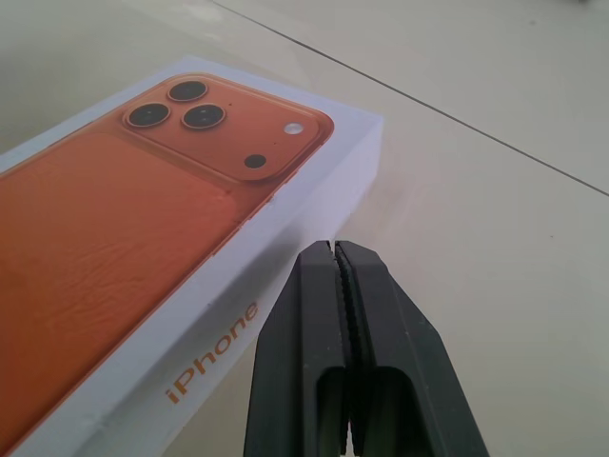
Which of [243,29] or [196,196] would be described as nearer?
[196,196]

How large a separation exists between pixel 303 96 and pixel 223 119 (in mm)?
32

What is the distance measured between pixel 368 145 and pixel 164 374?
0.313 feet

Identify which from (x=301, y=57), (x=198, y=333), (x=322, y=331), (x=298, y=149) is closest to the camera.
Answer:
(x=322, y=331)

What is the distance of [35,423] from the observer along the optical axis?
6.9cm

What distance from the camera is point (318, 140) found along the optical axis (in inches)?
4.88

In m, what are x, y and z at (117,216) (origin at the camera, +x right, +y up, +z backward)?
(-0.050, 0.003, -0.103)

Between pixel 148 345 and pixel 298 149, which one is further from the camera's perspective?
pixel 298 149

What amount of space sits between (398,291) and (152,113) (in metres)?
0.11

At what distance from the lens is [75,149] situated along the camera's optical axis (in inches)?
4.90

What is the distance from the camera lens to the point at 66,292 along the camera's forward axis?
0.09 m

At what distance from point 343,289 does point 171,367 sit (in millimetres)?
41

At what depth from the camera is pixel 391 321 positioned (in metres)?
0.07

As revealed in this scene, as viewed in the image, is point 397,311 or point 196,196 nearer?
point 397,311

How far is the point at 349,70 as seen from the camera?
231mm

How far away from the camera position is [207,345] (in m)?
0.09

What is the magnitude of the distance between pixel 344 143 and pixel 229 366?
0.251 ft

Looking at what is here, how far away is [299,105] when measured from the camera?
0.14 metres

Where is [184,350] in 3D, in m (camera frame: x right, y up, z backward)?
(-0.026, -0.027, -0.083)

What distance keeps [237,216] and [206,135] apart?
0.04 metres

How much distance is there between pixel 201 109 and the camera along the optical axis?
0.14 meters

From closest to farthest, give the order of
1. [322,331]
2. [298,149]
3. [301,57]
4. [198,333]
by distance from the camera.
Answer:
1. [322,331]
2. [198,333]
3. [298,149]
4. [301,57]

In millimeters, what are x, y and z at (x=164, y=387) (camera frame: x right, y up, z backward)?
(-30, -35, -82)
